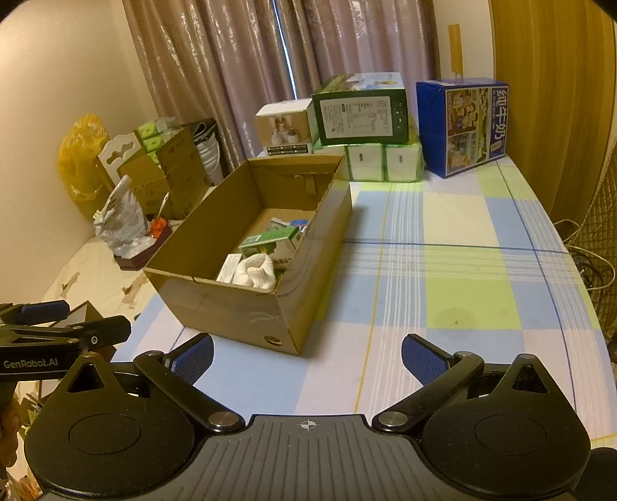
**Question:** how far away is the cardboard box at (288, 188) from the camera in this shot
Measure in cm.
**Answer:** Estimated at 58.8 cm.

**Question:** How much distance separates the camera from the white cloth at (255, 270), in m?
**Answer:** It's roughly 0.402 m from the lens.

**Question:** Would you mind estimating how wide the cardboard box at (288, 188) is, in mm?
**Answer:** My estimate is 252 mm.

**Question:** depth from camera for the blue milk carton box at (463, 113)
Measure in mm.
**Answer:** About 521 mm from the camera.

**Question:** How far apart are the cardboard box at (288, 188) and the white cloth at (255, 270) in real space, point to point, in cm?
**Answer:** They're about 25.3 cm apart.

